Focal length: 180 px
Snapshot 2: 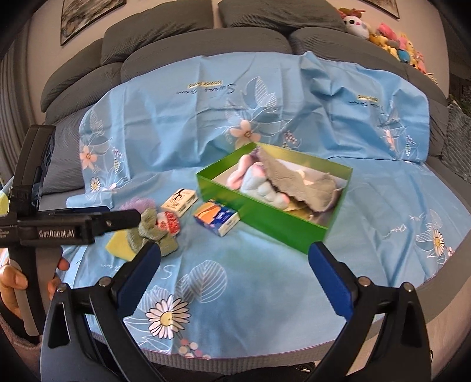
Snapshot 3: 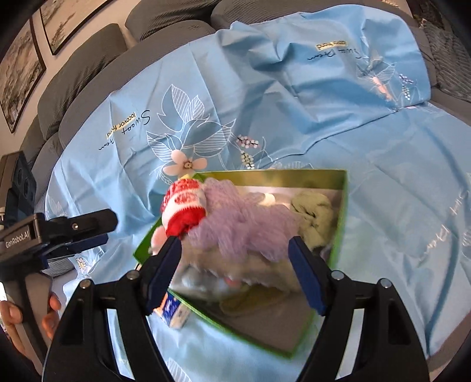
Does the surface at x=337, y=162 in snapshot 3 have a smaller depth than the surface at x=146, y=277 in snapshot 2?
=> No
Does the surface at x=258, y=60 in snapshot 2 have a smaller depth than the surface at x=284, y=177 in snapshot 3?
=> No
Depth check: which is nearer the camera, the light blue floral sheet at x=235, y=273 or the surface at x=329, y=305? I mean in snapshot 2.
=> surface at x=329, y=305
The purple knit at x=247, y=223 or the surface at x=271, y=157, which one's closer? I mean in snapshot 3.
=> purple knit at x=247, y=223
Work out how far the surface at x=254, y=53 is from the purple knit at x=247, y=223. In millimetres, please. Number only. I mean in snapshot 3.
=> 381
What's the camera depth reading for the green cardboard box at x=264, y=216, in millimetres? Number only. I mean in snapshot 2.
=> 279
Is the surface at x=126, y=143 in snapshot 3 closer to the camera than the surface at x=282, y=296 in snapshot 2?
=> No
